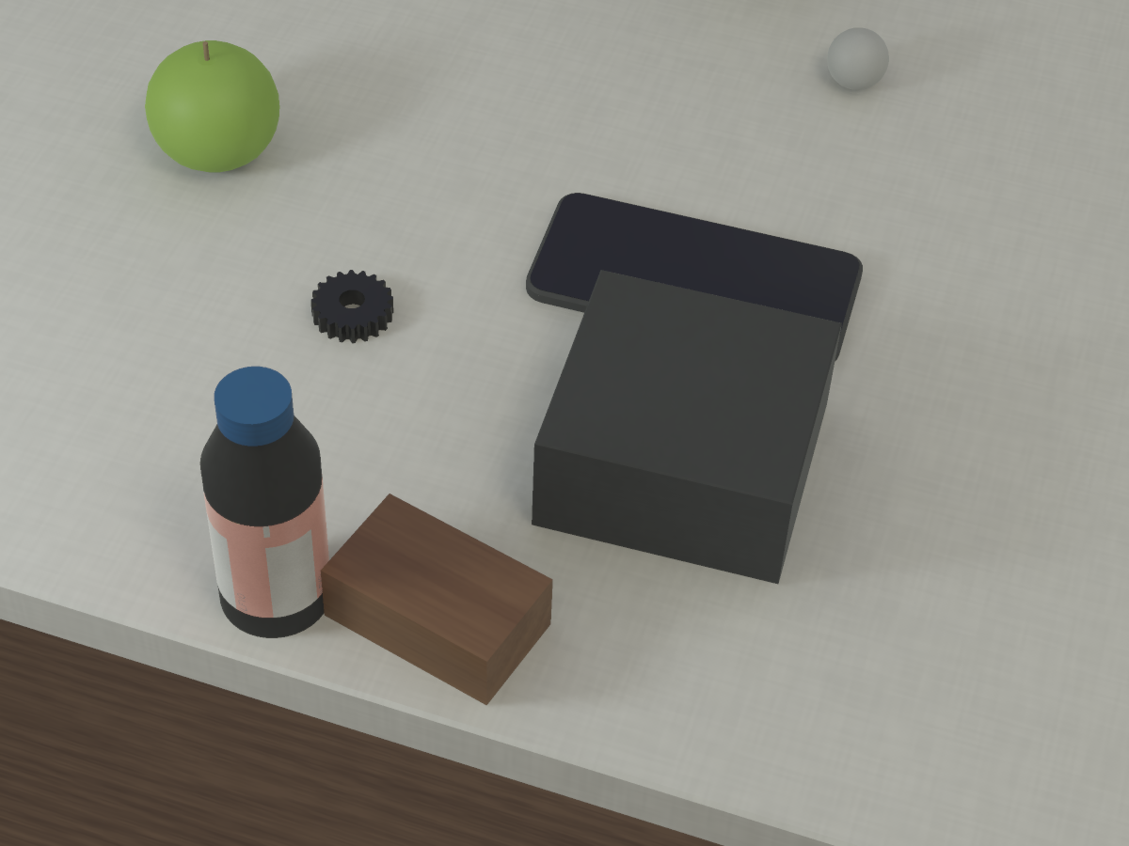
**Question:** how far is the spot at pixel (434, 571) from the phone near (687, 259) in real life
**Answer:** 242 millimeters

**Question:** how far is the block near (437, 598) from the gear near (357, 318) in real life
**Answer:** 186 millimeters

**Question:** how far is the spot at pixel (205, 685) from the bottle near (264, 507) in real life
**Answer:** 1129 millimeters

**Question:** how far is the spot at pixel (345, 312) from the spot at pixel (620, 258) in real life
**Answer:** 138 millimeters

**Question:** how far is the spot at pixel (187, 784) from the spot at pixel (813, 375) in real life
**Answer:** 1077 millimeters

